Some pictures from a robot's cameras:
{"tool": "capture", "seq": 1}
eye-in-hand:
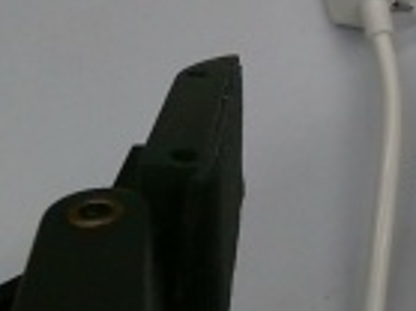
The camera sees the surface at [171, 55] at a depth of 0.26 m.
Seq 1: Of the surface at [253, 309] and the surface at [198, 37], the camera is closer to the surface at [253, 309].
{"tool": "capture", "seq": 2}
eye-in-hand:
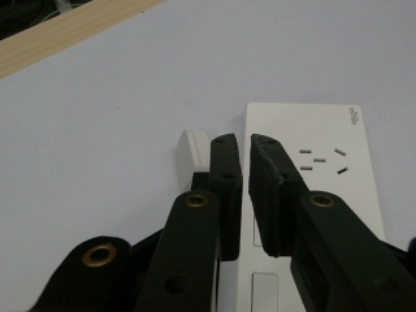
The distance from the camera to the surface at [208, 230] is 0.06 m.
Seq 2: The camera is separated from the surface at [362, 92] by 0.24 m.
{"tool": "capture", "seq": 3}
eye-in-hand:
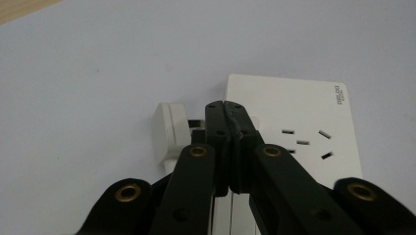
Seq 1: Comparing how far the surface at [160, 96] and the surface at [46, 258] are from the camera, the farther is the surface at [160, 96].
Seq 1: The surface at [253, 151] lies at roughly 0.24 m from the camera.
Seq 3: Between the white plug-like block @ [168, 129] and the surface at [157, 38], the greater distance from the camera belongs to the surface at [157, 38].
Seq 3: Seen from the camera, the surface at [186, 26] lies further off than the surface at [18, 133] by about 0.04 m.
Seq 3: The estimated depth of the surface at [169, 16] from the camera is 0.21 m.
